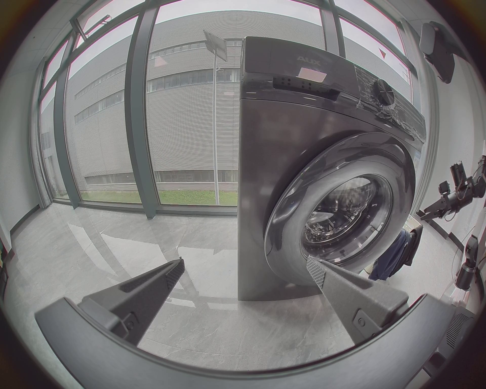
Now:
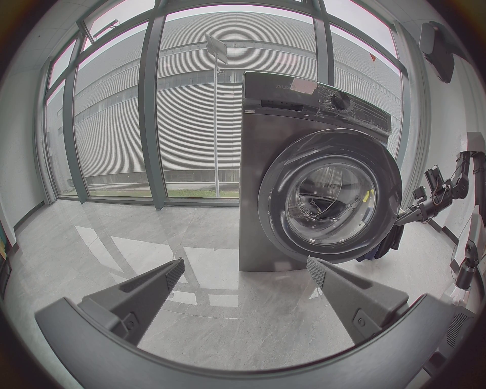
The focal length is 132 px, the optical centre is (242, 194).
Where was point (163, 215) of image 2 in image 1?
[155, 225]
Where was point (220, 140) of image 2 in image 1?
[220, 140]
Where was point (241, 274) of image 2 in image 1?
[240, 302]
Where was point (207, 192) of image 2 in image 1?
[203, 199]
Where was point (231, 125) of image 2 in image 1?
[231, 125]
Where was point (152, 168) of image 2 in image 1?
[141, 174]
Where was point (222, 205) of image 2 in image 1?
[220, 214]
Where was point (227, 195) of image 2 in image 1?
[226, 203]
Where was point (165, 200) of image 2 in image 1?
[158, 207]
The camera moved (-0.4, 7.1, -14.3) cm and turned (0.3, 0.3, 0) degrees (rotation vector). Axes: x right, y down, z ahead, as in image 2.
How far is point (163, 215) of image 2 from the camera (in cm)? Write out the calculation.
Match in image 1: (155, 225)
Lens distortion: too large to triangulate
Depth ≈ 109.1 cm
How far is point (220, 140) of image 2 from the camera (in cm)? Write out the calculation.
Match in image 1: (220, 140)
Lens distortion: small
Corrected for the turn = (220, 140) rotated by (-0.3, -0.3, 0) degrees = (219, 141)
Shift in x = 219 - 220 = -1 px, too small to triangulate
Depth ≈ 105.6 cm
